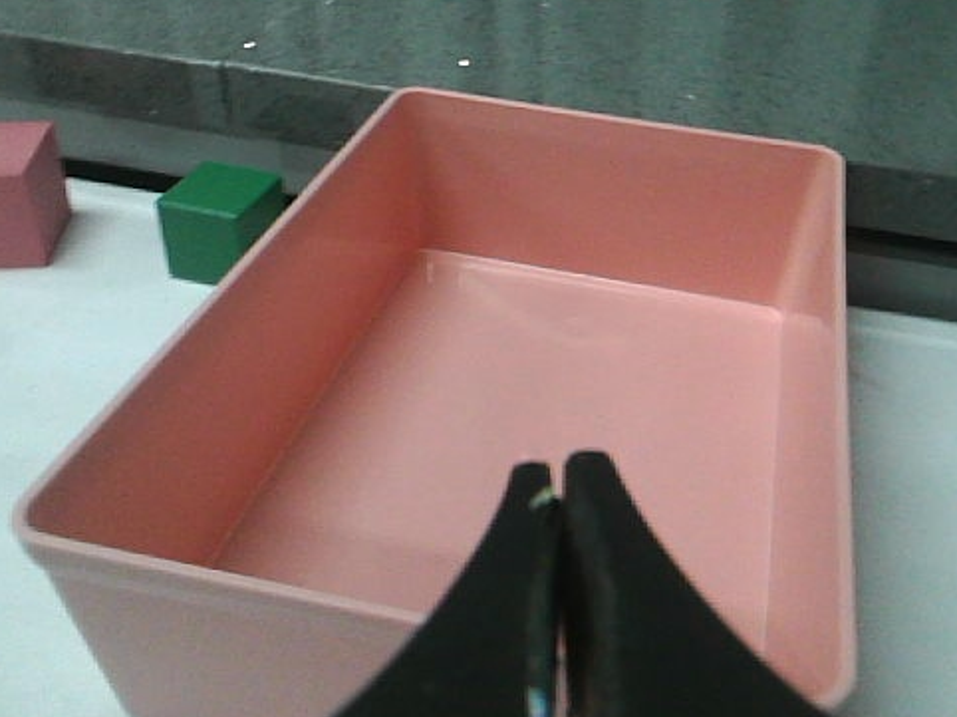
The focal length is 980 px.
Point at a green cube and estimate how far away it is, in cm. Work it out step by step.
Position in the image: (215, 213)
Endpoints: (167, 262), (253, 169)
Apparent size = sqrt((253 - 167)^2 + (262 - 169)^2) = 127 px
True size ≈ 6.9 cm
Depth = focal length * true size / apparent size = 980 * 6.9 / 127 = 53.2 cm
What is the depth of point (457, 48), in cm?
59.9
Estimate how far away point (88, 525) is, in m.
0.312
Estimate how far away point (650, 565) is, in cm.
8.7
